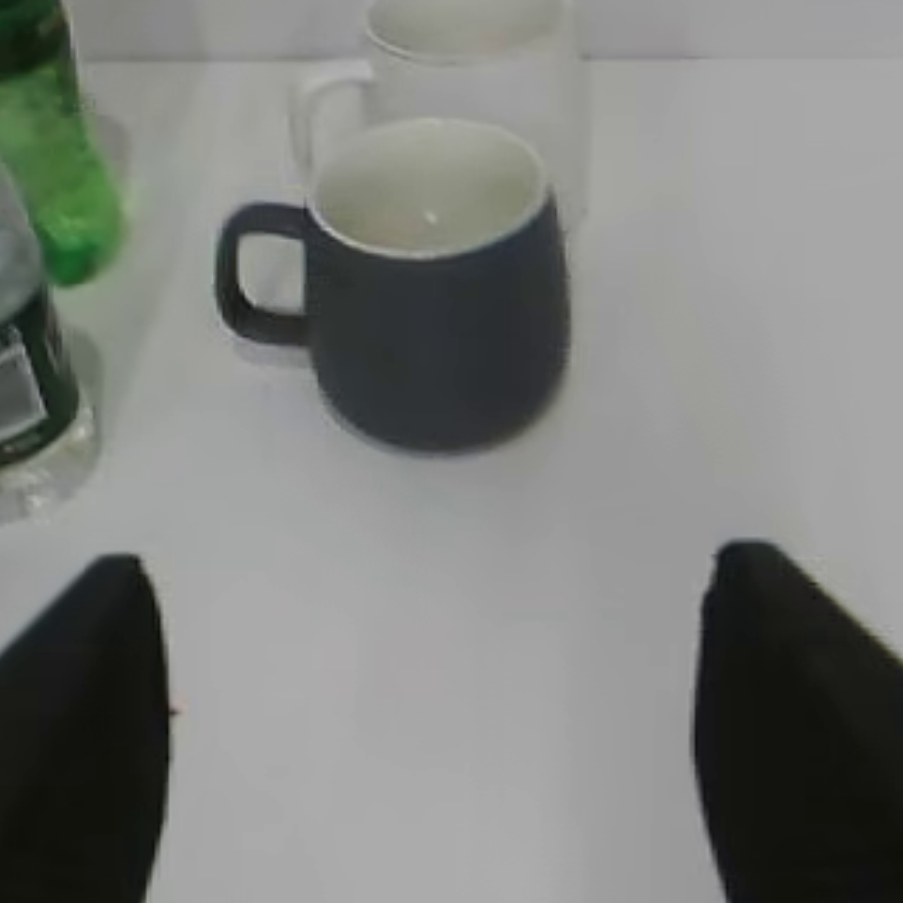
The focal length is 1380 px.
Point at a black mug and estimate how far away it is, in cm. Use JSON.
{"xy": [434, 322], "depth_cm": 41.3}
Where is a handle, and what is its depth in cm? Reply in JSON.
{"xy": [254, 322], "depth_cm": 47.6}
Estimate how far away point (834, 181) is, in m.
0.554
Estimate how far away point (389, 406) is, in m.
0.438
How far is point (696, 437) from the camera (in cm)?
45.3
